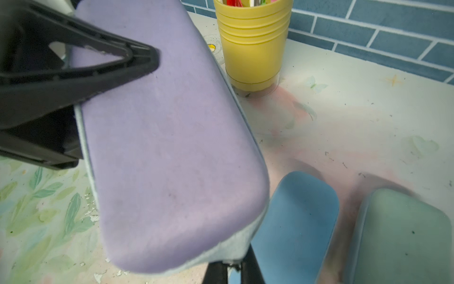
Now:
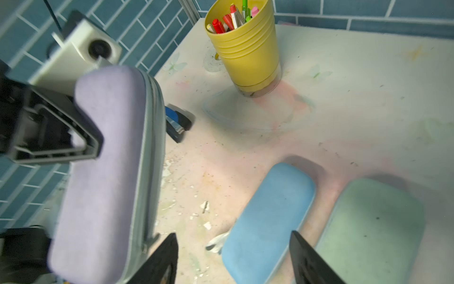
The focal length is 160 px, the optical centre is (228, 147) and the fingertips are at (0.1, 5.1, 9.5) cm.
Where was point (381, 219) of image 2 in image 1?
[414, 232]
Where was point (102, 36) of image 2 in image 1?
out of view
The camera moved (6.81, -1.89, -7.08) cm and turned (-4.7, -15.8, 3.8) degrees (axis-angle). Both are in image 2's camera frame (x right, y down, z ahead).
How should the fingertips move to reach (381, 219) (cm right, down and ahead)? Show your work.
In image 1: (414, 232)
Lens distortion: small
With the camera's turn undone = (414, 232) rotated by (4.7, 15.8, -3.8) degrees = (565, 236)
Parallax in x = 565 - 381 = 184 px
Pixels from centre = 565 - 228 = 337 px
Depth = (focal length * move right - pixels from centre * move ahead) / parallax = (160 * 6.81 - 337 * (-7.08)) / 184 = (1089.6 - (-2385.96)) / 184 = 3475.56 / 184 = 18.9 cm
Right of the camera ~ 18.1 cm
Down from the camera ~ 8.0 cm
Offset = (right, down, depth) - fingertips = (18.1, 8.0, 18.9) - (0.1, 5.1, 9.5) = (18.0, 2.9, 9.4) cm
Between the fingers? no
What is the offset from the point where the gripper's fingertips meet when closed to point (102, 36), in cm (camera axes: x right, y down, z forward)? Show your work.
In image 1: out of view, so can't triangulate
Depth ~ 16.2 cm
Right of the camera ~ -12.9 cm
Down from the camera ~ -10.5 cm
Offset = (right, down, depth) - fingertips = (-12.9, -10.5, 16.2) - (0.1, 5.1, 9.5) = (-13.0, -15.6, 6.7) cm
Between the fingers? no
